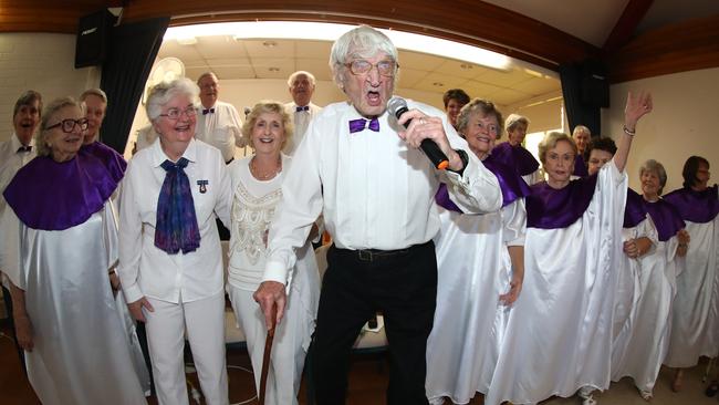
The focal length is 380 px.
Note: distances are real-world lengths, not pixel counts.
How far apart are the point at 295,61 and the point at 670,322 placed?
6460 mm

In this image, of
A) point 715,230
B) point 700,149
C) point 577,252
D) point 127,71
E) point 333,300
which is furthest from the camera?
point 700,149

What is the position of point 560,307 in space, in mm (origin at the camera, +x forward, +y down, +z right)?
(2352, 649, 1246)

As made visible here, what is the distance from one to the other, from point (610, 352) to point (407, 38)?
3977 millimetres

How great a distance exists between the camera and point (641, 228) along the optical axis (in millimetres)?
2723

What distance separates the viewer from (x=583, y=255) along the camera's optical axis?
2406 mm

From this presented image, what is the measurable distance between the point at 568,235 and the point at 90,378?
294 centimetres

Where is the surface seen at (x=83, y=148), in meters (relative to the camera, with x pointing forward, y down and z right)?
(2.28, -0.32, -1.66)

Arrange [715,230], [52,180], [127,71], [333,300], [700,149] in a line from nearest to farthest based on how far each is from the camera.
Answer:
[333,300]
[52,180]
[715,230]
[127,71]
[700,149]

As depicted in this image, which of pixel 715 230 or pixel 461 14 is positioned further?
pixel 461 14

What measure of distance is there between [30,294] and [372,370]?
228 cm

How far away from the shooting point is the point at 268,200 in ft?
6.30

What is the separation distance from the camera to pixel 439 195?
2146mm

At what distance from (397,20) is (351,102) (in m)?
3.60

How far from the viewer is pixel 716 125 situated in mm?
5039

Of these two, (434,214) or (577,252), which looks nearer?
(434,214)

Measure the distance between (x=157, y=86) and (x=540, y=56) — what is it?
18.3 feet

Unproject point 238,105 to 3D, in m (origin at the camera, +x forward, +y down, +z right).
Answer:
(8.45, -2.16, -2.70)

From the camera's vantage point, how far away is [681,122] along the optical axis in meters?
5.39

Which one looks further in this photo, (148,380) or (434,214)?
(148,380)

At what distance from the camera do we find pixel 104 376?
210cm

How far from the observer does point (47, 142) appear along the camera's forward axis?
6.51 feet

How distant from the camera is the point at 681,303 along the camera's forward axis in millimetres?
3084
